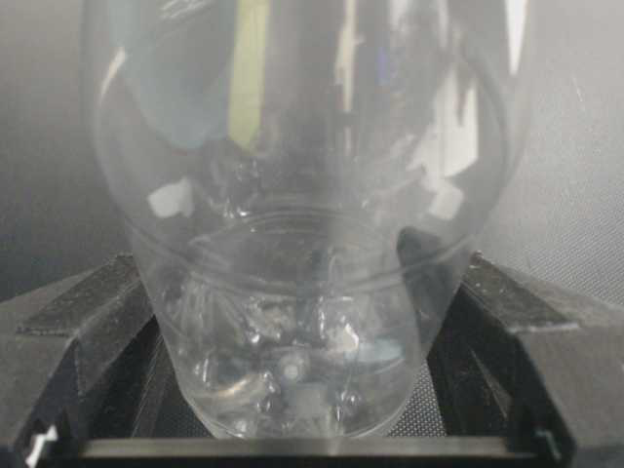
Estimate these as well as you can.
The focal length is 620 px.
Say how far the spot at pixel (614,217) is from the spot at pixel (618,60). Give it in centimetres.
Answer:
approx. 7.1 cm
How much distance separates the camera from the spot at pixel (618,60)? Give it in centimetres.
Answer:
approx. 22.7 cm
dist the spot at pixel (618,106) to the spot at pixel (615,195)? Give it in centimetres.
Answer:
approx. 3.8 cm
